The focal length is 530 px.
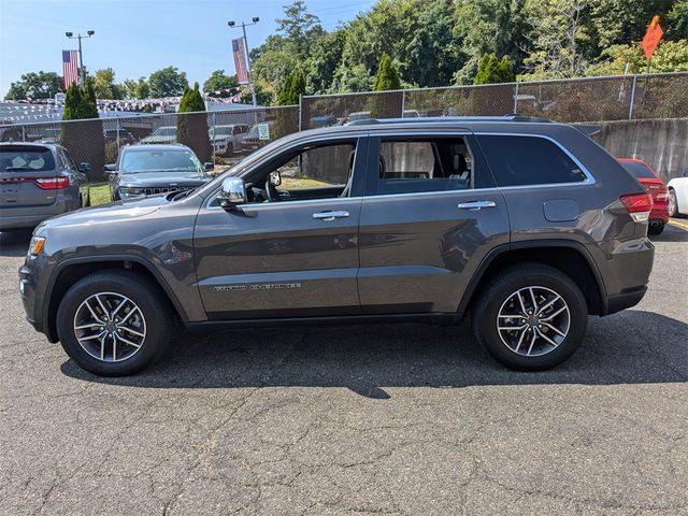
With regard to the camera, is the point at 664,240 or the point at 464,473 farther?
the point at 664,240

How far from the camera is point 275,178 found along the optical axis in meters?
5.33

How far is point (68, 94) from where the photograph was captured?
2319 centimetres

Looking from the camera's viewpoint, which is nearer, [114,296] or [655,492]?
[655,492]

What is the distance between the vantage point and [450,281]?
12.8 feet

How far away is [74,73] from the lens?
34156 mm

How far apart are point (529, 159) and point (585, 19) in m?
34.3

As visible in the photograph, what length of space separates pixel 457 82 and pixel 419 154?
43.1 metres

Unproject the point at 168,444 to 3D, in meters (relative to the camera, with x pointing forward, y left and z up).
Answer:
(3.16, 1.05, -1.12)

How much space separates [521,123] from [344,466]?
9.41 ft

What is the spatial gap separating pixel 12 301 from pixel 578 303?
6.00 m

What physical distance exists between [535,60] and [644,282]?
109ft

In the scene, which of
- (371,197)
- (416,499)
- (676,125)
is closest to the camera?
(416,499)

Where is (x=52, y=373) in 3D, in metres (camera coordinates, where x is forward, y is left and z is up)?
(4.16, 2.30, -0.91)

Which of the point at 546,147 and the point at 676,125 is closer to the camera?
the point at 546,147

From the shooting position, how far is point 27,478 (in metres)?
2.86

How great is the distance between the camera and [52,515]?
2572mm

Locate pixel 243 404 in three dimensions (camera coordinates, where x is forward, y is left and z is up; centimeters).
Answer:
(362, 69, -100)

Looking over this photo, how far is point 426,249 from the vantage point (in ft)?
12.7

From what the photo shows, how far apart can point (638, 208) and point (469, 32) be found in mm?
46246

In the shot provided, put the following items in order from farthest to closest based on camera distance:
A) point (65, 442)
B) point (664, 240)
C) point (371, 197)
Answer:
point (664, 240) → point (371, 197) → point (65, 442)

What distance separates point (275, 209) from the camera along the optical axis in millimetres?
3912

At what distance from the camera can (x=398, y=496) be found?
2670mm
